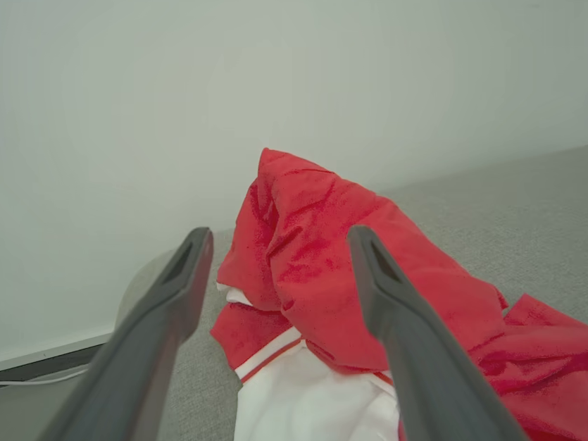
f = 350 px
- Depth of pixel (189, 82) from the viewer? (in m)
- That's 0.438 metres.
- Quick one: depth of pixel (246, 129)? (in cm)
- Looks like 49.5 centimetres.
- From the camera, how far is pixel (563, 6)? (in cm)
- Around 50.4 centimetres.
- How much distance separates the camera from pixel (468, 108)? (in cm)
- About 56.0 centimetres from the camera.
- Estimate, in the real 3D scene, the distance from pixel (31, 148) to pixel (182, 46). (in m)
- Roughly 0.244 metres in a straight line.
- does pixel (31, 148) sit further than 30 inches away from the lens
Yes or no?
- No
